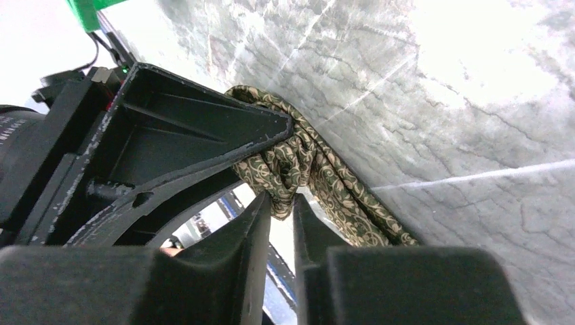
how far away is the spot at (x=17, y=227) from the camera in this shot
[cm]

Roughly 10.8 cm

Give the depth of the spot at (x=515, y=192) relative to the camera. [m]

Roughly 0.085 m

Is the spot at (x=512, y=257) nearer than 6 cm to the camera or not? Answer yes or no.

No

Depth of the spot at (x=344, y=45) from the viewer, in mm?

Roughly 109 mm

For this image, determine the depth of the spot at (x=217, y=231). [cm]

Roughly 9.3 cm

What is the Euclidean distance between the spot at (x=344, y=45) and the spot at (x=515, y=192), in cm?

Roughly 7.3 cm

